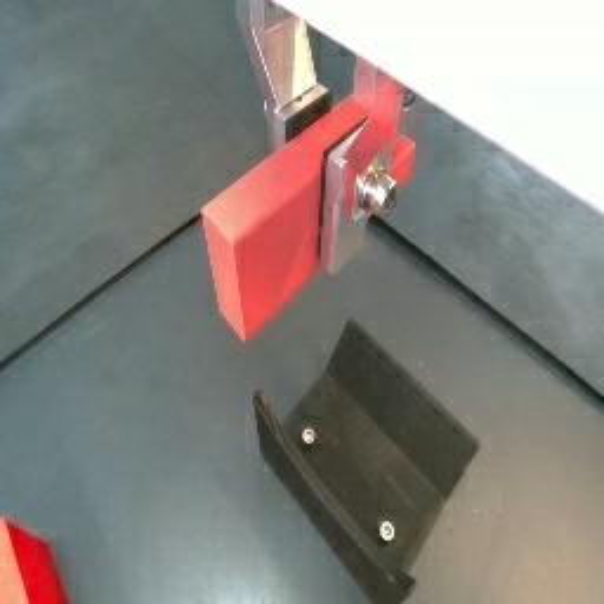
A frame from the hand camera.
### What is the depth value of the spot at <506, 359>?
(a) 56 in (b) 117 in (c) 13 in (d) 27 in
c

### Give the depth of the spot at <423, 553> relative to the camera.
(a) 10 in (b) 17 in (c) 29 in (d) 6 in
a

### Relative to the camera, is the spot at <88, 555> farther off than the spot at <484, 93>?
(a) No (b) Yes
b

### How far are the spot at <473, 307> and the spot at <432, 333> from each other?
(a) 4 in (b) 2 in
b

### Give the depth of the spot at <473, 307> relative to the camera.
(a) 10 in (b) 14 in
b

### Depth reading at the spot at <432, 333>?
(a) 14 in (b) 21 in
a

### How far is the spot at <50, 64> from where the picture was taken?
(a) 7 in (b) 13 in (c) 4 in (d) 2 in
b

